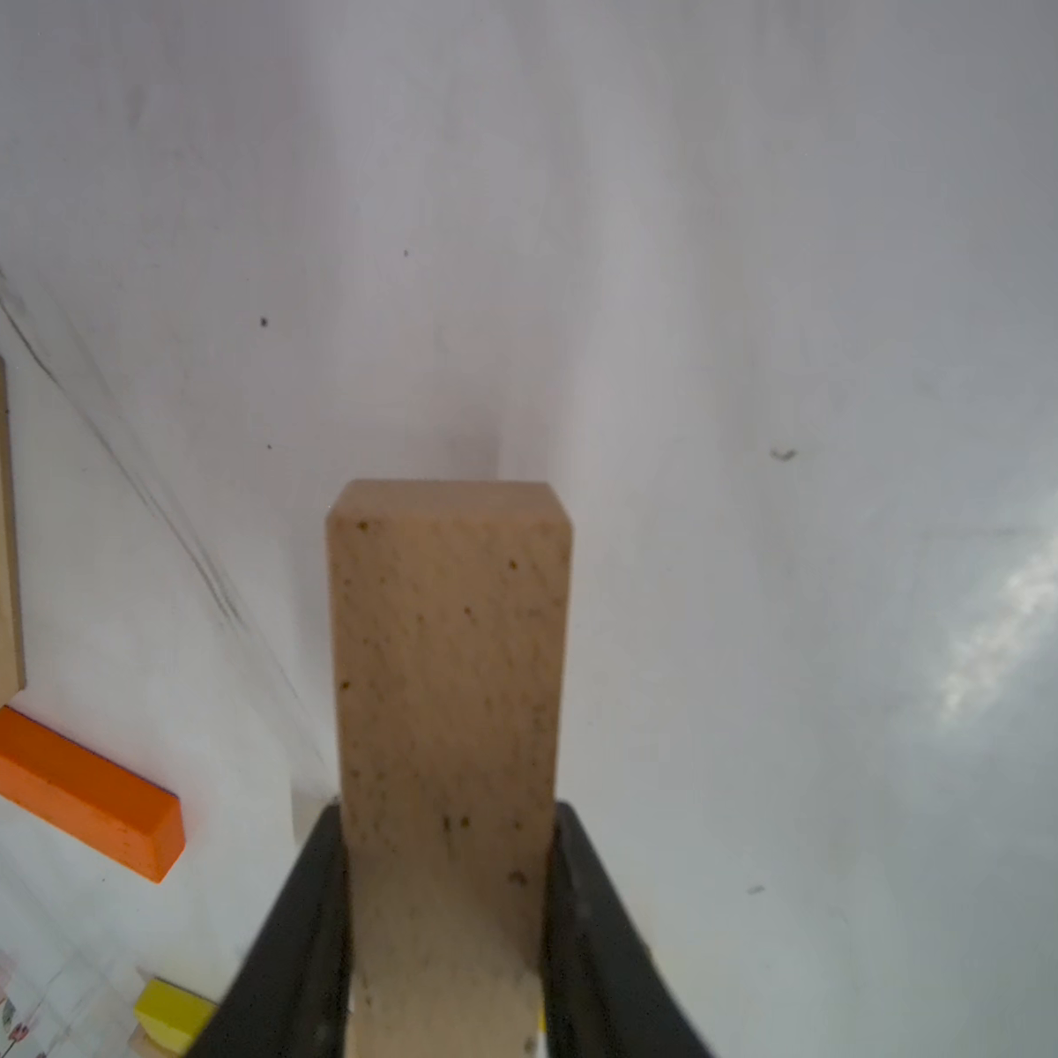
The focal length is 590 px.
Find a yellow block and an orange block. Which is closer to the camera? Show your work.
Yellow block: pixel (175, 1011), depth ≈ 27.7 cm
Orange block: pixel (40, 769), depth ≈ 19.3 cm
Compare the depths: 19.3 < 27.7
Closer: orange block
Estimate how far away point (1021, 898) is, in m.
0.102
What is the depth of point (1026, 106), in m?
0.060
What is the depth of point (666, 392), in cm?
8.5
